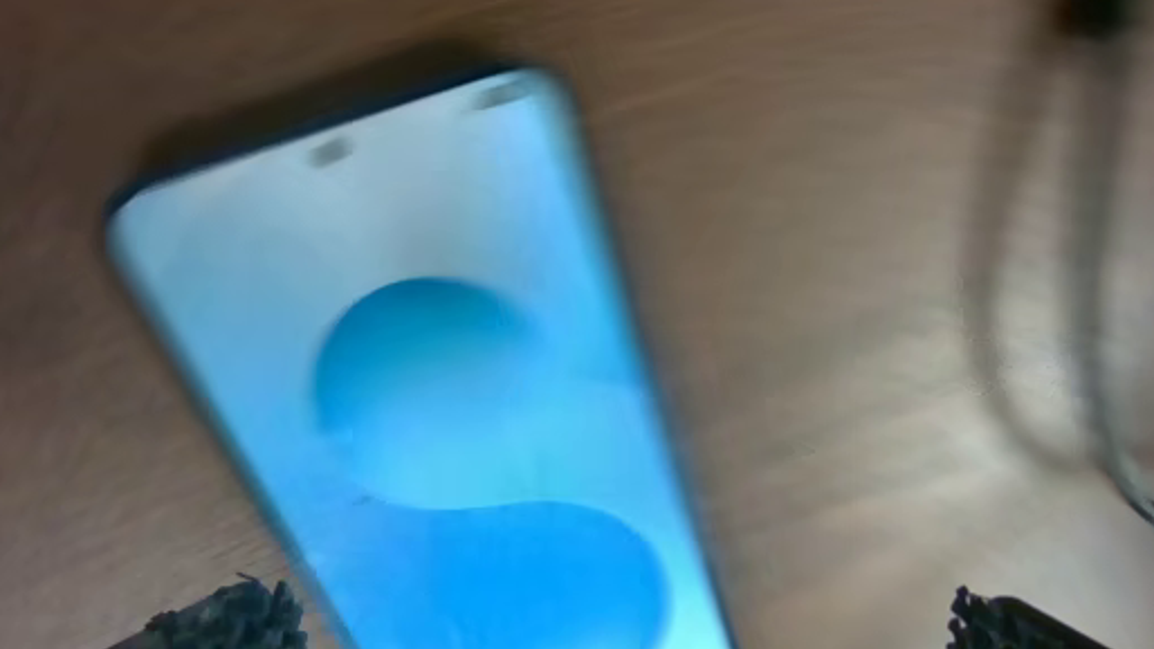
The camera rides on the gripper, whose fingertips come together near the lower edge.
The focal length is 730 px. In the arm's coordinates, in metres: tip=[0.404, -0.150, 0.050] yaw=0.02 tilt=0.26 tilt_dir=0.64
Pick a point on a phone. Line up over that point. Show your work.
Phone: pixel (367, 268)
Where the gripper would land: (581, 467)
Offset right in the image: about -0.035 m
Offset up in the image: about 0.041 m
Image right, in the arm's axes = (cos(yaw), sin(yaw)) = (cos(0.02), sin(0.02)) = (1.000, 0.020)
Image up, in the arm's axes = (-sin(yaw), cos(yaw)) = (-0.020, 1.000)
Move = offset right * image right + offset up * image up = -0.035 * (1.000, 0.020) + 0.041 * (-0.020, 1.000) = (-0.036, 0.040) m
Target = tip + move = (0.404, -0.150) + (-0.036, 0.040) = (0.368, -0.110) m
Length of the move = sqrt((-0.036)^2 + 0.040^2) = 0.054 m
Lined up already (within 0.02 m)? 0.054 >= 0.02, so no
